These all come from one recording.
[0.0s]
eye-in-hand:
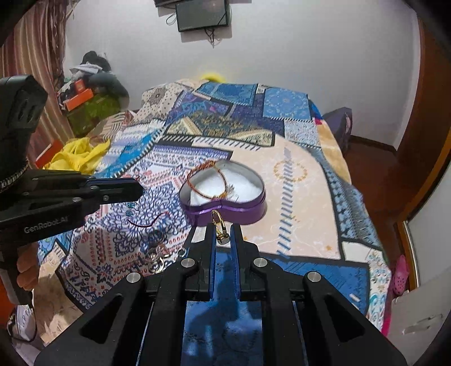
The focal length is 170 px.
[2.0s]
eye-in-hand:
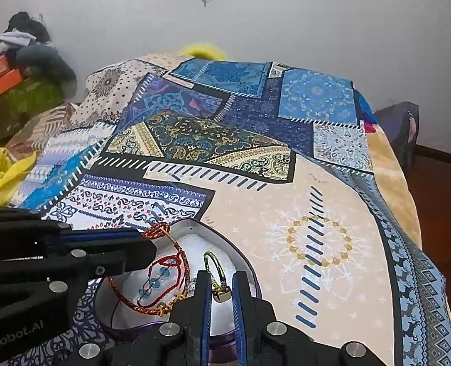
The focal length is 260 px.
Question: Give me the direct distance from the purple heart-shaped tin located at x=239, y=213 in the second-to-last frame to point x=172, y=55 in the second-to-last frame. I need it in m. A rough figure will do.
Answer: 1.56 m.

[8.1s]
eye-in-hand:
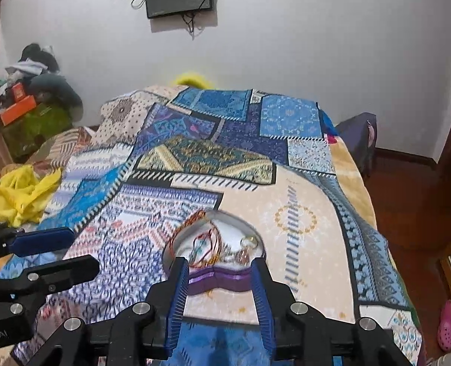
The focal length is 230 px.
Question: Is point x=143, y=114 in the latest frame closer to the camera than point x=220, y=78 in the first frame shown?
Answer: Yep.

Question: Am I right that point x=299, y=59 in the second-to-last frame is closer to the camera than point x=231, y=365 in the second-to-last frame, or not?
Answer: Nope.

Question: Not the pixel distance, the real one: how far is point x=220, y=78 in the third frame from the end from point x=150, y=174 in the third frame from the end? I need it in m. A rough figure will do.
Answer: 1.31 m.

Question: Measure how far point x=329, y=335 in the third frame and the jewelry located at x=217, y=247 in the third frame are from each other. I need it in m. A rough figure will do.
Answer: 0.18 m.

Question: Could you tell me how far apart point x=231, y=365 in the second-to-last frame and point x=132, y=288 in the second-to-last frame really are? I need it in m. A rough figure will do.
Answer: 0.08 m.

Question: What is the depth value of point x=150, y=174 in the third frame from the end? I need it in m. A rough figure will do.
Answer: 0.30 m.

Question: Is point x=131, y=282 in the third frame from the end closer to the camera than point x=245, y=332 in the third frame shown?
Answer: Yep.

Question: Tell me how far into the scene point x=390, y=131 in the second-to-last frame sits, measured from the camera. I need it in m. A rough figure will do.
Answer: 1.09 m.

